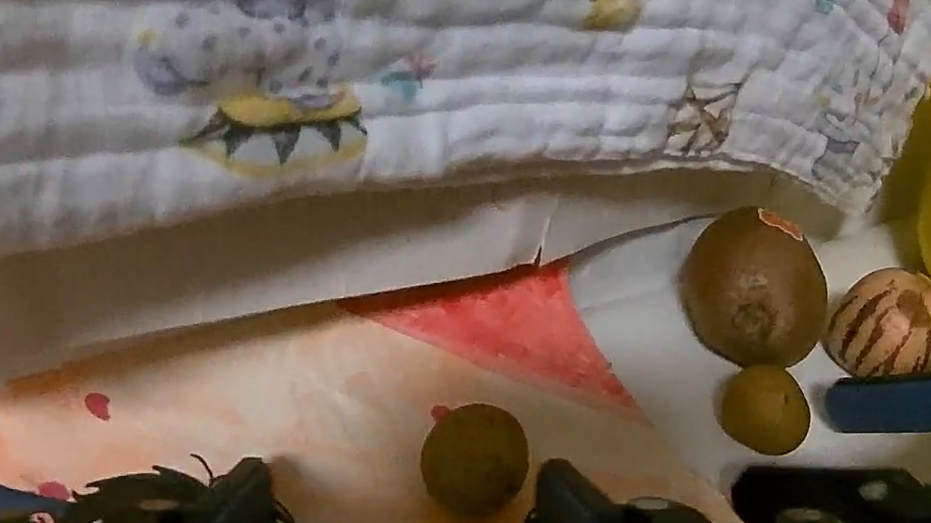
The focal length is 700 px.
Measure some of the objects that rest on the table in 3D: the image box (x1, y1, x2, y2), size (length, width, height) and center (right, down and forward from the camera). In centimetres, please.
brown kiwi fruit: [420, 404, 530, 520], [2.5, 2.3, 2.0], [0.2, 5.1, 16.9] cm

